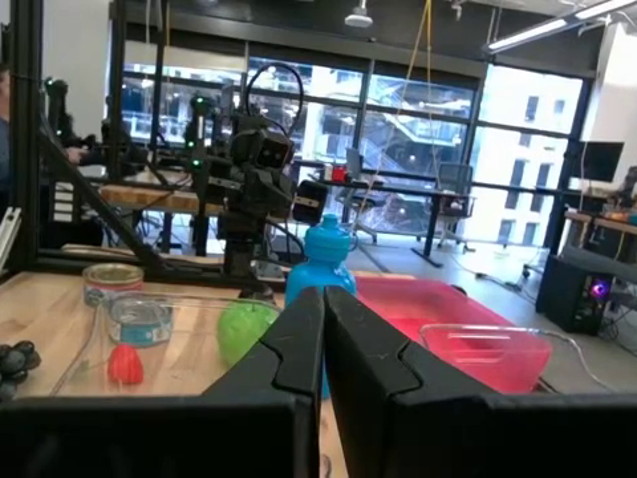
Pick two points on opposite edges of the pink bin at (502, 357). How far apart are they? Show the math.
Physical size ≈ 28.5 cm
Edge pixels: (368, 277), (539, 376)
Size in pixels = √((539 - 368)² + (376 - 277)²) = 198 px
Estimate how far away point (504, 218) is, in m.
5.142
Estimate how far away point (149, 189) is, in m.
1.818
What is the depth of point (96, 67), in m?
3.681
